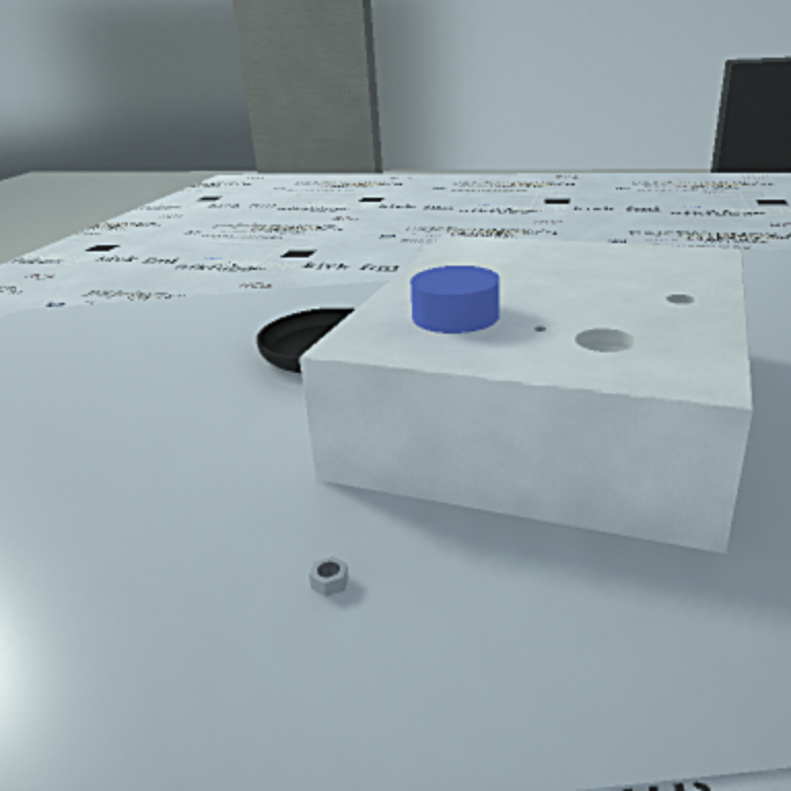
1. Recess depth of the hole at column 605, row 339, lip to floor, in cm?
0.7 cm
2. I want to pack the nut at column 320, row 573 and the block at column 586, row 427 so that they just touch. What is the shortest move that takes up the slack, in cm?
5.3 cm
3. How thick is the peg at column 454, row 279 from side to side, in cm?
4.0 cm
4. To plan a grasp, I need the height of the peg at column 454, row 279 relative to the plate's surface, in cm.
1.8 cm
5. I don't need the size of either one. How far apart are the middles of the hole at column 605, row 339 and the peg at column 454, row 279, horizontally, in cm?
7.0 cm
